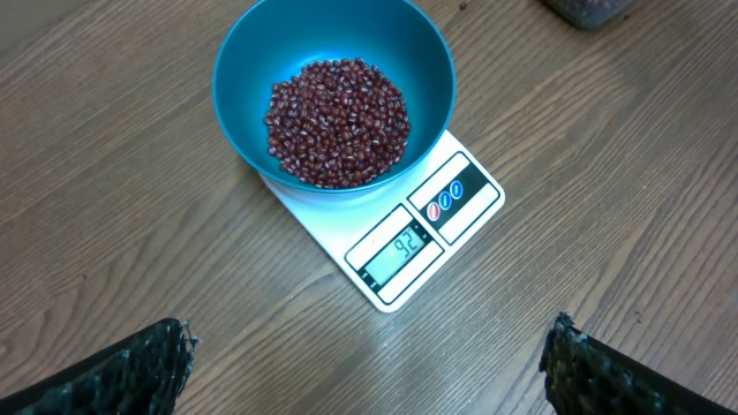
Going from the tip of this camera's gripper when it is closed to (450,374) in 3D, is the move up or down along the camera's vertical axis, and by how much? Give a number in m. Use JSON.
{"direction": "down", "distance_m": 0.101}

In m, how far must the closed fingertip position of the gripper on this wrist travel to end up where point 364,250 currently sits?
0.211

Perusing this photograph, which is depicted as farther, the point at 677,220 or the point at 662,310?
the point at 677,220

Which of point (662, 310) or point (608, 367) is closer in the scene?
point (608, 367)

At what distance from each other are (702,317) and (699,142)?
0.173 meters

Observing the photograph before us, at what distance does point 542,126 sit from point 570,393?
13.07 inches

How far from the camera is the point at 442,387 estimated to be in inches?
11.83

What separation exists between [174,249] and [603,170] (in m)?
0.401

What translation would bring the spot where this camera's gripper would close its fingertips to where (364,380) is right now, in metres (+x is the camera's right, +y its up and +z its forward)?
(-0.004, -0.105, 0.204)

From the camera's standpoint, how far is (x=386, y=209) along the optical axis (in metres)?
0.315

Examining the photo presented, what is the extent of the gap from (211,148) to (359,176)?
154 millimetres

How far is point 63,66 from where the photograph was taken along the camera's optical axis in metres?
0.365

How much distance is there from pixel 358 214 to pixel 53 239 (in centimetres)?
26.4

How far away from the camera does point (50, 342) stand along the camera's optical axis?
29.7 centimetres

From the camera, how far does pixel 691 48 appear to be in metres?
0.401

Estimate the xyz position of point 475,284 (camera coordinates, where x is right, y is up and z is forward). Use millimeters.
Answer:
(90, -65, 324)

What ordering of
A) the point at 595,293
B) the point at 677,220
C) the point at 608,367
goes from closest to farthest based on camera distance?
the point at 608,367
the point at 595,293
the point at 677,220

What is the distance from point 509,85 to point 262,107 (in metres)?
0.244

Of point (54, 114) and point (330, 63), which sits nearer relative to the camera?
point (330, 63)

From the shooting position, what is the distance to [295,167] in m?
0.294

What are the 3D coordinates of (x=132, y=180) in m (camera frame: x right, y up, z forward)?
(-0.217, 0.025, 0.336)

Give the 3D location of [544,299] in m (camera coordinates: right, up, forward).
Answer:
(0.150, -0.079, 0.323)

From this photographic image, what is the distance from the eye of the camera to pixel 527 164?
1.170 ft

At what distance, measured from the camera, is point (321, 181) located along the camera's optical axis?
0.293m

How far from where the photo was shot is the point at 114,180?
33.6cm

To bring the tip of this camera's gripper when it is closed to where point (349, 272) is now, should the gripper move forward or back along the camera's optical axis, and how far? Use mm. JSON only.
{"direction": "forward", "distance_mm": 207}

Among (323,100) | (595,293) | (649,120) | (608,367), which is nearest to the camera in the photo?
(608,367)
